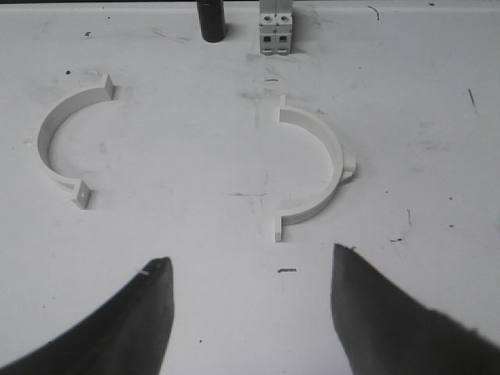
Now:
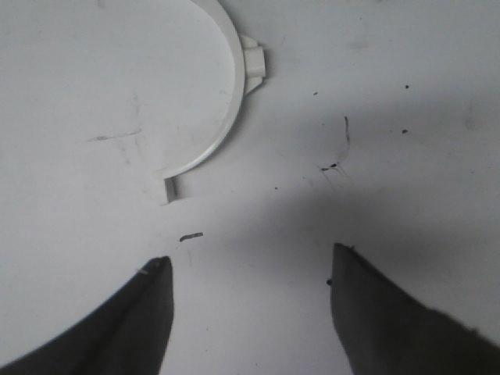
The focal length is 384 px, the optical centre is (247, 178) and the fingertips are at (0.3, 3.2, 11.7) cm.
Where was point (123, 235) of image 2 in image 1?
[237, 260]
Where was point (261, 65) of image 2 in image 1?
[353, 165]
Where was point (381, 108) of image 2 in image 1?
[433, 208]
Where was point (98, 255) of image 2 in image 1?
[215, 271]
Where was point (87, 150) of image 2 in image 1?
[227, 200]
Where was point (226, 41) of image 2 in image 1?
[329, 154]
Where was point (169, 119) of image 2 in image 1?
[285, 190]
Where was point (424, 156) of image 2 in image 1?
[468, 245]
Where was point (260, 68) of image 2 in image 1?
[353, 166]
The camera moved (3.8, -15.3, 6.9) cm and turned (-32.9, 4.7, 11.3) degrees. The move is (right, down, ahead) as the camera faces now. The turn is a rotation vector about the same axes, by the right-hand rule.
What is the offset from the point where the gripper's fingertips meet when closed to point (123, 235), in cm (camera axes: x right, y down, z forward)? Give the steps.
In image 1: (237, 260)
Lens distortion: small
Without the rotation = (237, 260) rotated by (32.9, -4.7, -11.3) degrees = (198, 37)
Disparity in y = 37 − 235 = -198 px
Pixels from centre = 37 − 178 = -141 px
Depth = (focal length × move down − pixels from centre × move ahead) ÷ disparity = (384 × (-15.3) − (-141) × 6.9) ÷ (-198) = (-5875.2 − (-972.9)) ÷ (-198) = -4902.3 ÷ (-198) = 24.8 cm
Right of the camera = (x − centre x) × depth ÷ focal length = (123 − 247) × 24.8 ÷ 384 = -8.0 cm
Down from the camera = (y − centre y) × depth ÷ focal length = (235 − 178) × 24.8 ÷ 384 = 3.7 cm
Offset = (right, down, depth) − fingertips = (-8.0, 3.7, 24.8) − (0.3, 3.2, 11.7) = (-8.3, 0.5, 13.1) cm
Between the fingers? no
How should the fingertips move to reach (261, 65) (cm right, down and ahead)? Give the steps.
In image 1: (353, 165)
Lens distortion: small
Without the rotation = (353, 165) rotated by (32.9, -4.7, -11.3) degrees = (309, -109)
Disparity in y = -109 − 65 = -174 px
Pixels from centre = -109 − 178 = -287 px
Depth = (focal length × move down − pixels from centre × move ahead) ÷ disparity = (384 × (-15.3) − (-287) × 6.9) ÷ (-174) = (-5875.2 − (-1980.3)) ÷ (-174) = -3894.9 ÷ (-174) = 22.4 cm
Right of the camera = (x − centre x) × depth ÷ focal length = (261 − 247) × 22.4 ÷ 384 = 0.8 cm
Down from the camera = (y − centre y) × depth ÷ focal length = (65 − 178) × 22.4 ÷ 384 = -6.6 cm
Offset = (right, down, depth) − fingertips = (0.8, -6.6, 22.4) − (0.3, 3.2, 11.7) = (0.5, -9.8, 10.7) cm
Between the fingers? no
